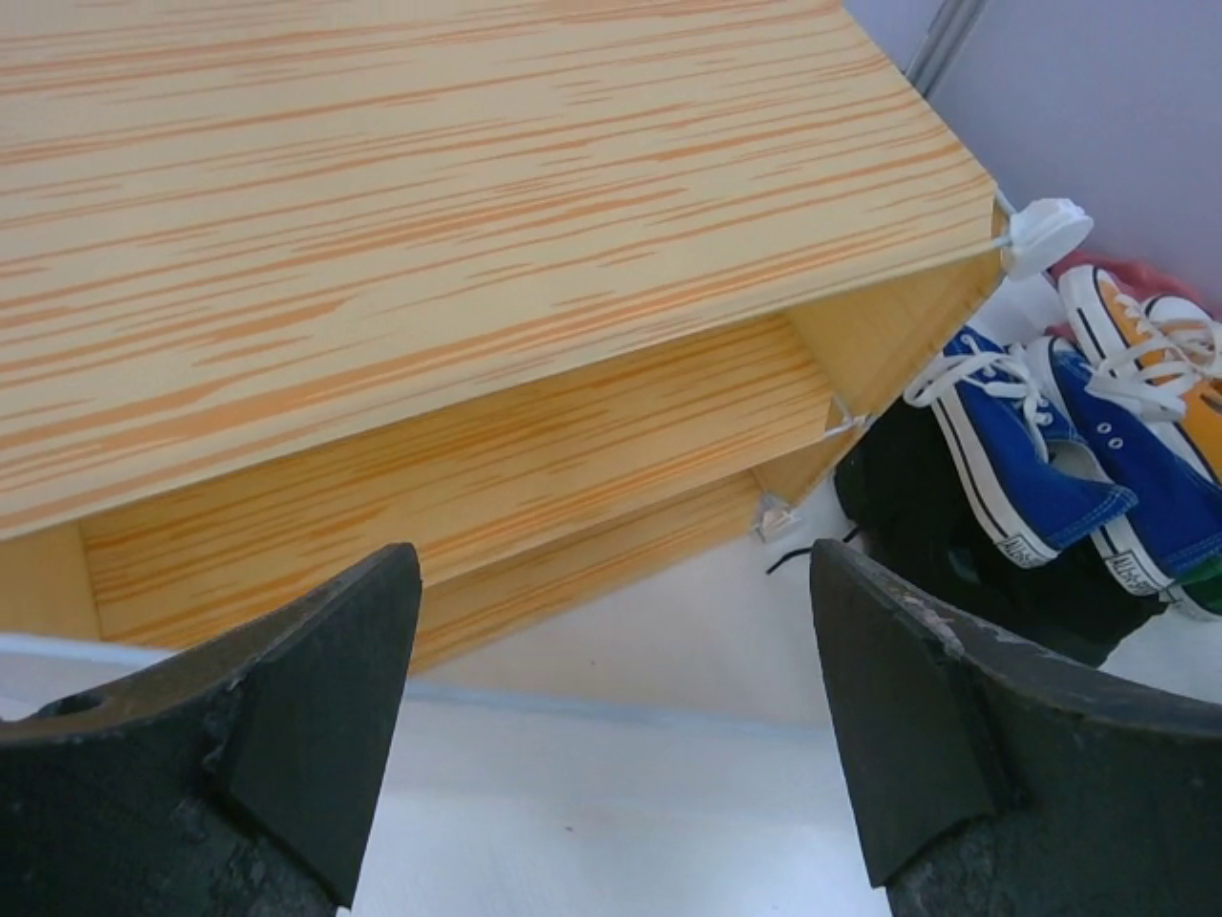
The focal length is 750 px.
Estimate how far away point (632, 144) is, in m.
0.28
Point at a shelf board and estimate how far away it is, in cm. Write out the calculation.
Pixel: (499, 476)
Edges: (96, 603), (824, 380)
Apparent span = √((824 − 96)² + (603 − 380)²) = 761 px
Real span ≈ 39.4 cm
Distance = focal length × real span ÷ apparent span = 750 × 39.4 ÷ 761 = 38.8 cm
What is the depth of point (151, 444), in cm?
19.4
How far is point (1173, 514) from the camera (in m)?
0.44
